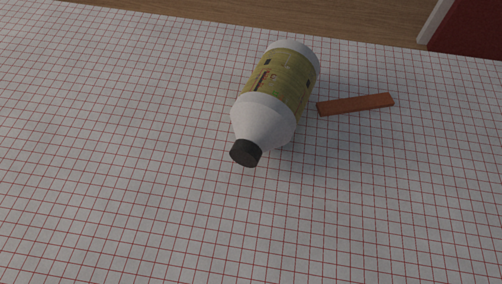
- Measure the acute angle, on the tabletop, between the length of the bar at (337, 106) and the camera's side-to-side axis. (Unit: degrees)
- 12°
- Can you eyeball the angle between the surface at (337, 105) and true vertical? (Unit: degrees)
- 90°
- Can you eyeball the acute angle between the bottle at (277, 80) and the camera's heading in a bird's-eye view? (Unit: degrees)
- 20°
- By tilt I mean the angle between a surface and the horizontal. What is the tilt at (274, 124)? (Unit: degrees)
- 50°
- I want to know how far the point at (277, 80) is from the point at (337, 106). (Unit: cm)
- 10.4 centimetres
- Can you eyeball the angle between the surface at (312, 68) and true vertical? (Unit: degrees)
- 36°
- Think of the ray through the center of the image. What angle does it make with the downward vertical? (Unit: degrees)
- 32°
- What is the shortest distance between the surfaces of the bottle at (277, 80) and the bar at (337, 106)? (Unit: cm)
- 1.7 centimetres
